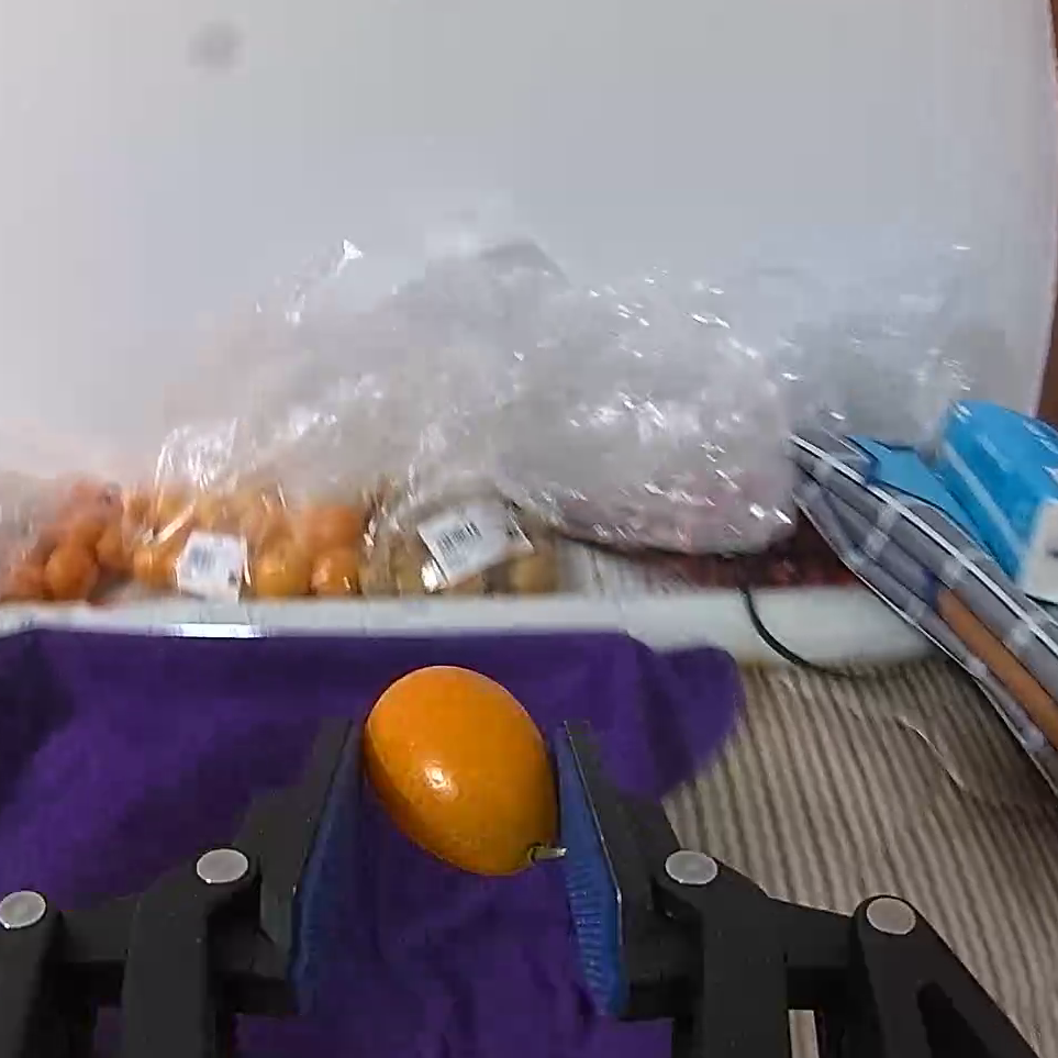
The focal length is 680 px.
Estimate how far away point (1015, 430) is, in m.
0.292
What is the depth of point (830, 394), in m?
0.349
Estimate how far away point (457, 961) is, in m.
0.202
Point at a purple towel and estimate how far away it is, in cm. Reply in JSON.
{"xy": [135, 755], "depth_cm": 29.8}
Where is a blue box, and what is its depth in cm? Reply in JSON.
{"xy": [1036, 501], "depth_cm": 24.0}
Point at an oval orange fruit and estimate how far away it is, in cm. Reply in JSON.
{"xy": [460, 769], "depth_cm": 10.8}
